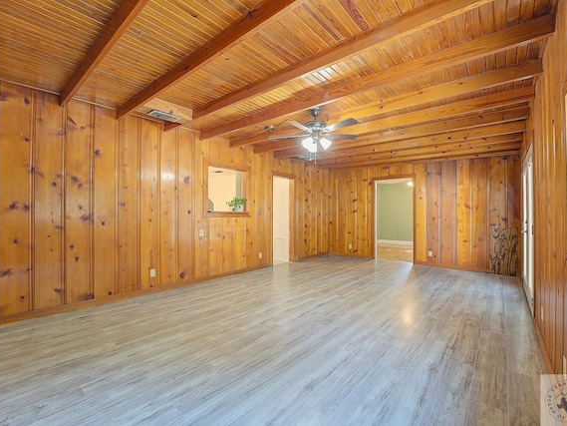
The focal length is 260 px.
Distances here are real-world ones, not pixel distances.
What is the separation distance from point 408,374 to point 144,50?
3.56 metres

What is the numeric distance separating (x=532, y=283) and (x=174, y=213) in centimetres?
531

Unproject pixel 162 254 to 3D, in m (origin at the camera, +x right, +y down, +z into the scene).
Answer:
(-2.00, 0.69, 4.34)

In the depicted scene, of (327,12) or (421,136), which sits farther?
(421,136)

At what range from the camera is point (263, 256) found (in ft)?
20.0

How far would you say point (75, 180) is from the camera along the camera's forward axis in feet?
11.3

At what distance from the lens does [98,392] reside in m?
1.82

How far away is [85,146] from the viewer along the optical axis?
3.54 meters

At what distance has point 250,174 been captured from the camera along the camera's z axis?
19.0 feet

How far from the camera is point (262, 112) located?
12.8ft

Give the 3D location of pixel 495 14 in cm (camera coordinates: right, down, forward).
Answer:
(156, -146, 197)

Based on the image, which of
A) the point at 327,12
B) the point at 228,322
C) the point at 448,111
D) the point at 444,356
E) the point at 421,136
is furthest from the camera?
the point at 421,136

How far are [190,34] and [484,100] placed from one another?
3.46m

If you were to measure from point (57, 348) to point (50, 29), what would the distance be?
9.08 ft

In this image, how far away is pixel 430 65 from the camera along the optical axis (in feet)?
7.93

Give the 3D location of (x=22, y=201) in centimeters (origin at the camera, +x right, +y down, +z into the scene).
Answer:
(-308, -14, 306)

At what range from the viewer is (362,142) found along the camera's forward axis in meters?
5.04

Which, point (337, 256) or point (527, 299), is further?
point (337, 256)

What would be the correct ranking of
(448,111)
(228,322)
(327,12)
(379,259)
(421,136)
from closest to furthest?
(327,12), (228,322), (448,111), (421,136), (379,259)

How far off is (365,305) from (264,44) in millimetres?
3282

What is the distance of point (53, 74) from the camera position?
2818 mm

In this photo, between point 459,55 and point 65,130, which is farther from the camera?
point 65,130

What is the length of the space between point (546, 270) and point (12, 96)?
5.77 meters
